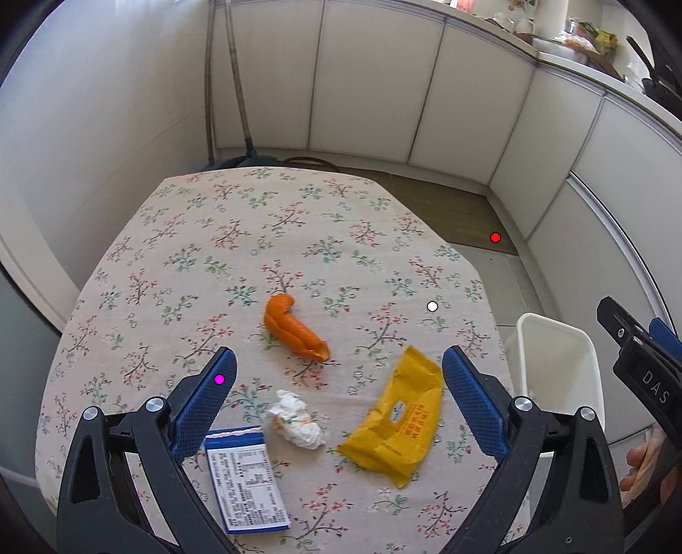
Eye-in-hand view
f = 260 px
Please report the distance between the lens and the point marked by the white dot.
12.8 inches
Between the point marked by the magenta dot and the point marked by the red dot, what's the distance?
41.6 inches
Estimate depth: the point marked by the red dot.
35.3 inches
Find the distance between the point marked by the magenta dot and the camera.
3.5 inches
